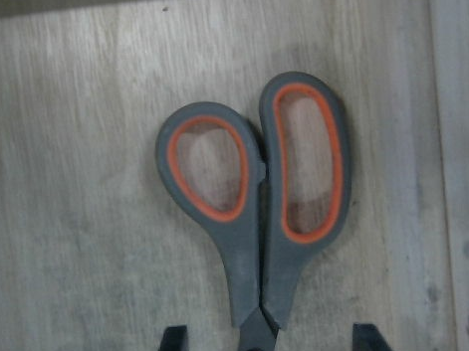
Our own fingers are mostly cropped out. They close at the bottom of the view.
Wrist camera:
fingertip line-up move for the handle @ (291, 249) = 1.0 cm right / 2.8 cm up
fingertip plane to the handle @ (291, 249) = 2.8 cm
